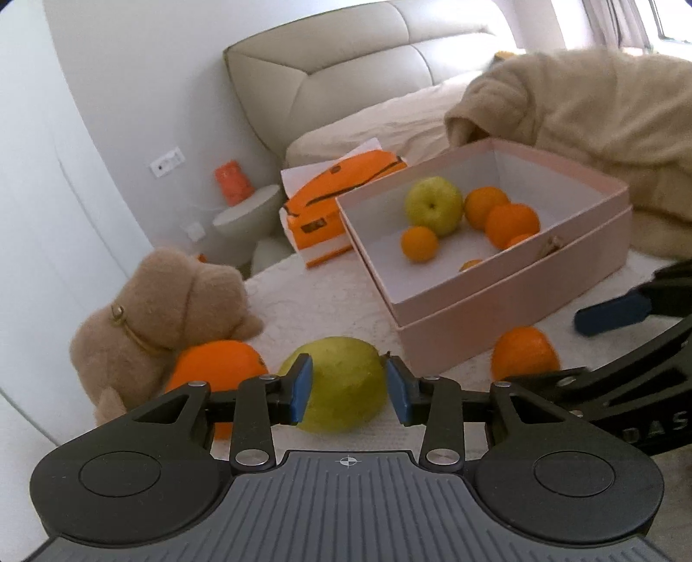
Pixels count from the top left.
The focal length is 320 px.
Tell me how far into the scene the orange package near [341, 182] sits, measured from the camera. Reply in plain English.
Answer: It's about 33.8 cm away.
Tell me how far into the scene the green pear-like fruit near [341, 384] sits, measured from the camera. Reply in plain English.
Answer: It's about 15.2 cm away.
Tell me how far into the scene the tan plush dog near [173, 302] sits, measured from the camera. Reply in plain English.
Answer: It's about 26.0 cm away.
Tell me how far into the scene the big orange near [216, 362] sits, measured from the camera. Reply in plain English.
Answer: It's about 19.9 cm away.
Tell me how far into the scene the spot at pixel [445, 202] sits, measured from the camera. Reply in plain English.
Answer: It's about 28.8 cm away.
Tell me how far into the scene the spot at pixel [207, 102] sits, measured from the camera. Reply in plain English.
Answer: It's about 123.6 cm away.
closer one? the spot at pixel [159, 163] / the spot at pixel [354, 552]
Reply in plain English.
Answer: The spot at pixel [354, 552], it seems.
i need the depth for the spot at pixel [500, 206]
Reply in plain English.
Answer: Somewhere near 24.3 cm.
